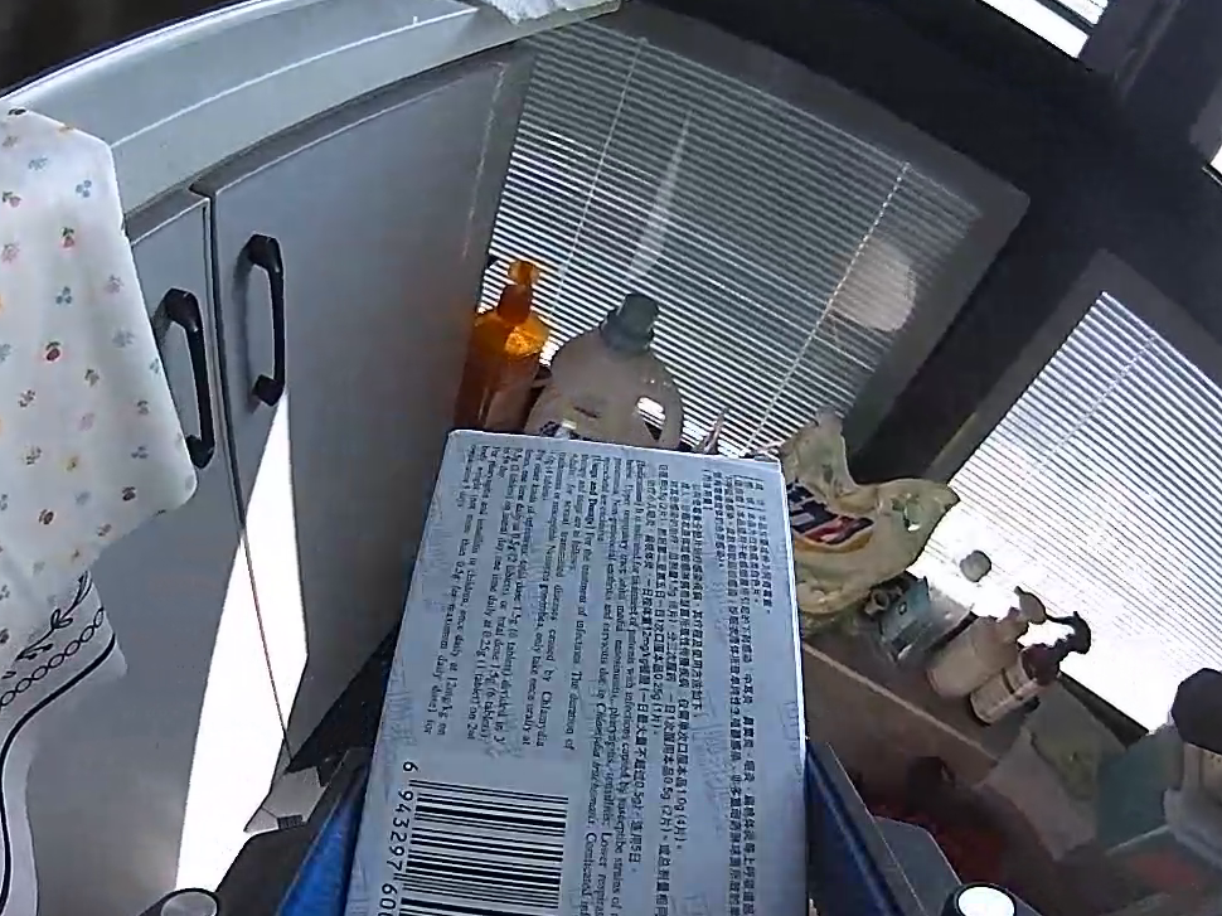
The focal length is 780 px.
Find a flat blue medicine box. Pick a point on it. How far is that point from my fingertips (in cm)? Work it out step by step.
Where the fingertips would meet: pixel (580, 763), depth ~ 13.1 cm
Flat blue medicine box: pixel (585, 751), depth ~ 11.1 cm
Forward = object depth - fingertip depth = 11.1 - 13.1 = -2.0 cm
Right of the fingertips ~ 0.1 cm
Down from the fingertips ~ -0.7 cm
Total distance = sqrt(forward**2 + right**2 + down**2) = sqrt((-2.0)**2 + 0.1**2 + (-0.7)**2) = 2.1 cm
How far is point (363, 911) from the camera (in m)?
0.09
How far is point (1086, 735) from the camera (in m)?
0.87
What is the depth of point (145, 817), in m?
0.56
